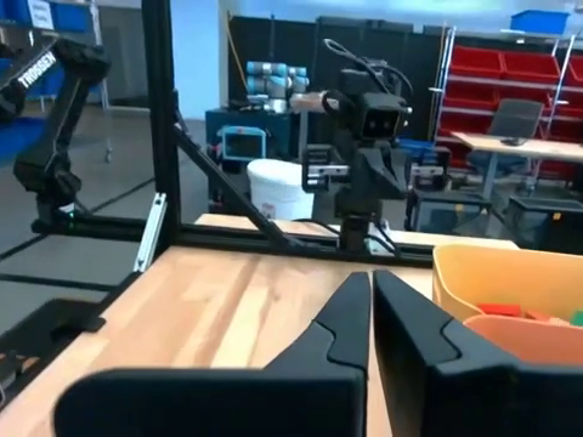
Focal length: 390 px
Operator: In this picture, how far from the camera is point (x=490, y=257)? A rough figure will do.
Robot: 0.5 meters
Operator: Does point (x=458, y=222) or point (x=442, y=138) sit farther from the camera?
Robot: point (x=442, y=138)
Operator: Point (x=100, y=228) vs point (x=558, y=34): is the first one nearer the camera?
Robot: yes
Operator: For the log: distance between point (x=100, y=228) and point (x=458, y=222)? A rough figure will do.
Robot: 2.2 meters
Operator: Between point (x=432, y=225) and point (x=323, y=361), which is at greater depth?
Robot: point (x=432, y=225)
